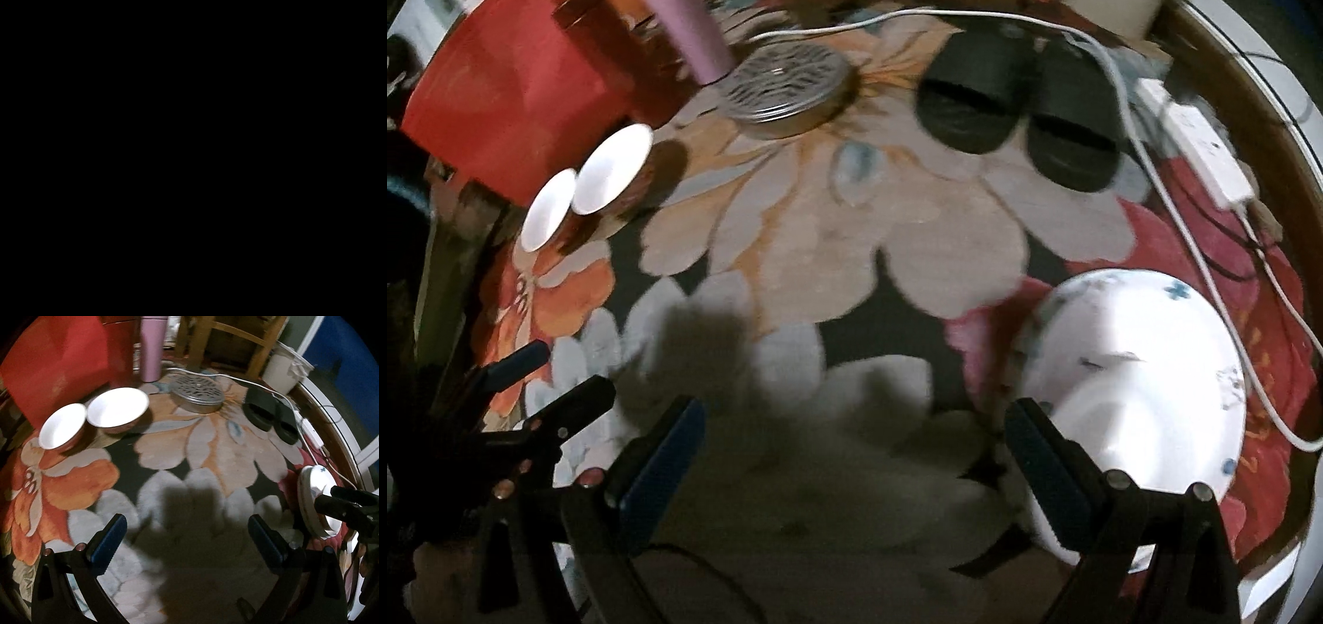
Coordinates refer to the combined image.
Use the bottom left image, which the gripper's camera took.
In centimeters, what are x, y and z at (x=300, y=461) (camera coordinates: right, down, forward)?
(32.6, -3.7, 33.9)

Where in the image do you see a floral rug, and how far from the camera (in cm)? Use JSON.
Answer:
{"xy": [213, 448], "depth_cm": 28.0}

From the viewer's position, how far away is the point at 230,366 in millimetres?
536

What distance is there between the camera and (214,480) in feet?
0.819

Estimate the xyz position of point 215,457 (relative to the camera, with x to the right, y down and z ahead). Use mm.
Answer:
(49, -31, 271)

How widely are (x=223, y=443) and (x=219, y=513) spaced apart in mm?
144

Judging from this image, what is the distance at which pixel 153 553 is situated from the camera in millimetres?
179

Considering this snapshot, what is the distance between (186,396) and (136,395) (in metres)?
0.107

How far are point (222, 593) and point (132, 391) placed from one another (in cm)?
39.3

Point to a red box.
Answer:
(59, 363)

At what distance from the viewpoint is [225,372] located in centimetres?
48.1

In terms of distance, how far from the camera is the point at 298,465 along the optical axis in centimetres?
32.9

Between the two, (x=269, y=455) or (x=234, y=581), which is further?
(x=269, y=455)

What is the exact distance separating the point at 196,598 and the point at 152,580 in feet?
0.232

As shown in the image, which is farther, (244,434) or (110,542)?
(244,434)

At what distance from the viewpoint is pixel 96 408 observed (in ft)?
0.704

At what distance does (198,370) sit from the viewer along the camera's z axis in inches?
15.77

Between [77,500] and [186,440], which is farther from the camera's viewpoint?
[186,440]

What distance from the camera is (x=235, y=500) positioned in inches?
9.50
